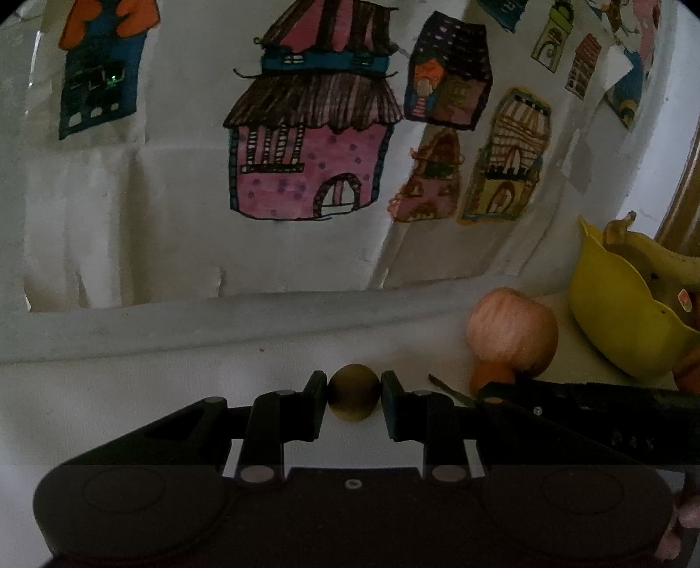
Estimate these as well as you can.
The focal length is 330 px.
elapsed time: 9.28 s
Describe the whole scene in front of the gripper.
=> A dark gripper has a small round olive-brown object between its fingers above a white surface. To the right are a pale reddish round fruit, a smaller orange item and a yellow bowl holding a banana and other fruit. Behind them is a large pale sheet covered with colorful hand-drawn houses.
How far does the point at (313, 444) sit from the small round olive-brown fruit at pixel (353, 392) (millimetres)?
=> Around 36 mm.
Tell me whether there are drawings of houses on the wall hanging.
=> Yes, there are.
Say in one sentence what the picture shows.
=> The picture shows a black gripper with a small round object between its fingers, near some fruit and a yellow bowl, in front of a sheet of colorful house drawings.
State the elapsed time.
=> The elapsed time is 9.28 s.
